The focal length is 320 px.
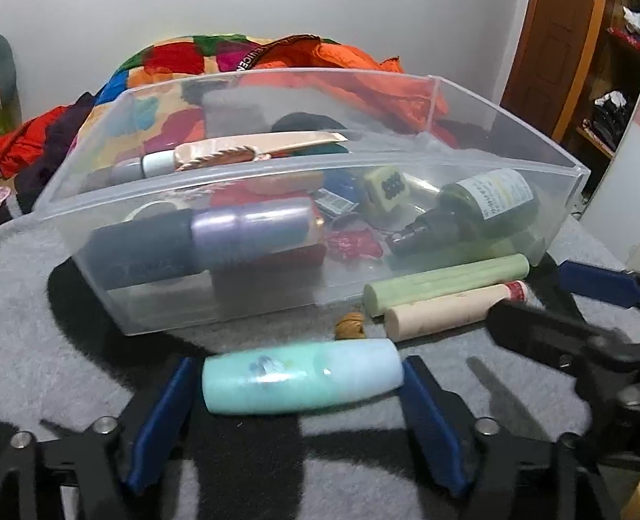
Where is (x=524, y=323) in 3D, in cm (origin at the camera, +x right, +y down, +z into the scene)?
(7.4, 2.2, 9.8)

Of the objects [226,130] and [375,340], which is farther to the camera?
[226,130]

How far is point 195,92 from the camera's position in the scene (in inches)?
7.57

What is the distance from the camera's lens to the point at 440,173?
107 millimetres

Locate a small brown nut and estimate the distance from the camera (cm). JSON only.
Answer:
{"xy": [349, 327], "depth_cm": 12.6}

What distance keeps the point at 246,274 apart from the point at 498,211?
0.116 meters

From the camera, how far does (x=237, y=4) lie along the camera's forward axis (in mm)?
1180

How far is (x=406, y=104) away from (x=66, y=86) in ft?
5.852

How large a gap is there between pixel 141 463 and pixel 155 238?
0.221 ft

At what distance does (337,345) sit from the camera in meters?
0.113

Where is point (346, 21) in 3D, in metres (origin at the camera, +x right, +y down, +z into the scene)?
(0.165, -1.288, 1.402)

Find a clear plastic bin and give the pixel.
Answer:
(556, 184)

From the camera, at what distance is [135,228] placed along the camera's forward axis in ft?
0.289

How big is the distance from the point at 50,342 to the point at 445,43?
7.408ft

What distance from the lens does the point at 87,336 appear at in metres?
0.117

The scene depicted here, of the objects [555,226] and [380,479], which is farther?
[555,226]

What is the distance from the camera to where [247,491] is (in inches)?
3.24

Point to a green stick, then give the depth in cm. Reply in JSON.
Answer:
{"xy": [445, 284], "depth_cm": 14.3}

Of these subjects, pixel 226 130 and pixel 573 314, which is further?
pixel 226 130

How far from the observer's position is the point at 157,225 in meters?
0.090

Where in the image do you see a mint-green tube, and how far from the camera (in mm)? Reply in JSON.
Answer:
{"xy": [301, 379], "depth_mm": 102}
